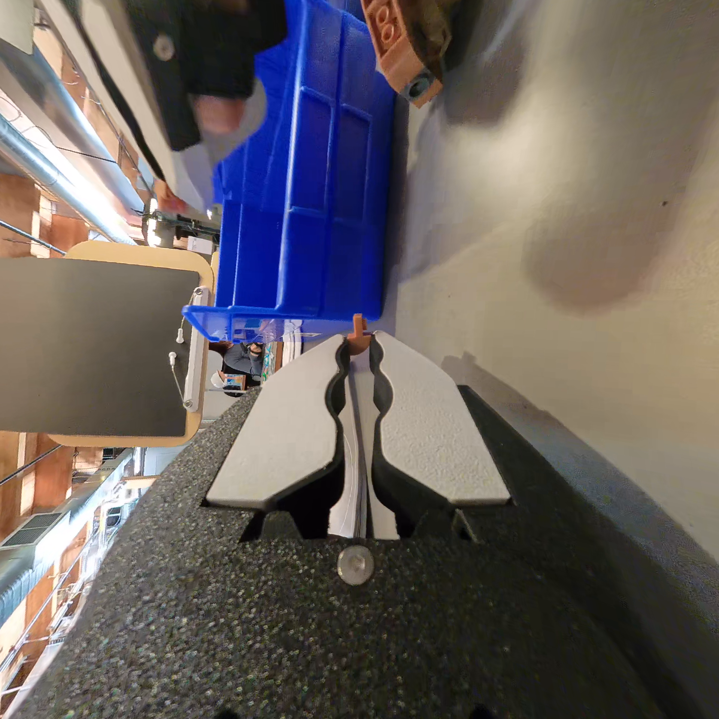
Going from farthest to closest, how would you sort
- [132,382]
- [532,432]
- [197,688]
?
1. [132,382]
2. [532,432]
3. [197,688]

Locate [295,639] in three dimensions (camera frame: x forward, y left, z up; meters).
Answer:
(0.042, 0.009, -0.039)

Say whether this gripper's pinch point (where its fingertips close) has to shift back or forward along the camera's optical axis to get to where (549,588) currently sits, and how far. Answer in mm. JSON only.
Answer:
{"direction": "back", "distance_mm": 97}

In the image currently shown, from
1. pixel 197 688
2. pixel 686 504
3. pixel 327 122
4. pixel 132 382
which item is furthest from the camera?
pixel 132 382

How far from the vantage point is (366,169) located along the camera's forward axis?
200mm

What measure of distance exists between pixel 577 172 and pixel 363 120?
0.156 meters

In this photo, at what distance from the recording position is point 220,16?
0.109 meters

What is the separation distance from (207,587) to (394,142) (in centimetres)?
27.9

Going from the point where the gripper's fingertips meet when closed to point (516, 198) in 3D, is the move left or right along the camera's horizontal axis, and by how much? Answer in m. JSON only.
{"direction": "right", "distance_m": 0.065}

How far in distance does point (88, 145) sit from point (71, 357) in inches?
177.07

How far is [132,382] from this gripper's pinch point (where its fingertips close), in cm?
52.1

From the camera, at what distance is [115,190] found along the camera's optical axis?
4329 mm

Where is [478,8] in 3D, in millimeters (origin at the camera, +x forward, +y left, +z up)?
(154, -60, 179)

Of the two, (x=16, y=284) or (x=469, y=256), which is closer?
(x=469, y=256)

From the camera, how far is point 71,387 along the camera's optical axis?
1.619 feet

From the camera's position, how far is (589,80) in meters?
0.100

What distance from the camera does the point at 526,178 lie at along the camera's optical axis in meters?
0.119

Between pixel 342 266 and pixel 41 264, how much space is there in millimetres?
616

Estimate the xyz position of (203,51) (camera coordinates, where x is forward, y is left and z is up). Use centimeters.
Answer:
(10.7, 5.6, 10.9)

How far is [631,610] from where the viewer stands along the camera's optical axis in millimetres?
79

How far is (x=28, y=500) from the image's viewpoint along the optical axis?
397.7cm

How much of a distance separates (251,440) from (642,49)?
0.155 meters

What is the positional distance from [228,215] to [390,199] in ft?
1.007

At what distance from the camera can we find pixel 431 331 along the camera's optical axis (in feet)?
0.556

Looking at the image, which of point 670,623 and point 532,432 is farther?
point 532,432

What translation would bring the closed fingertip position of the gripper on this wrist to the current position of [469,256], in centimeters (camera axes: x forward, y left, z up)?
(0.2, -5.4, 4.0)
